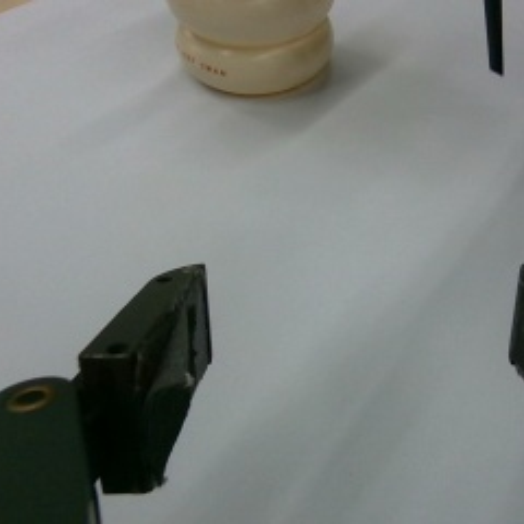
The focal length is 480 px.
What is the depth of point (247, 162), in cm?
26.4
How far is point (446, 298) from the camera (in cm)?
21.3
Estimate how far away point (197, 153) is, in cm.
26.7
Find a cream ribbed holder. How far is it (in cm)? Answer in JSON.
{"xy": [254, 44], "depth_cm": 26.9}
